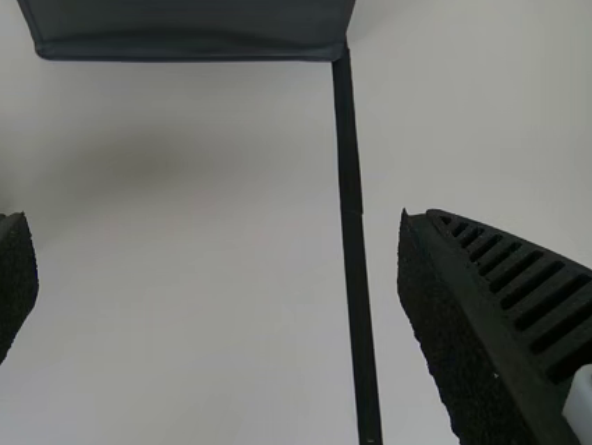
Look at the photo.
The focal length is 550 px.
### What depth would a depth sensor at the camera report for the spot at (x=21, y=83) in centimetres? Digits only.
48.8

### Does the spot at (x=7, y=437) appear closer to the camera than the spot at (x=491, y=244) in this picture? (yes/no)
no

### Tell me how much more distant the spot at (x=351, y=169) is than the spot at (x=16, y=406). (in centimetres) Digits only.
10.4

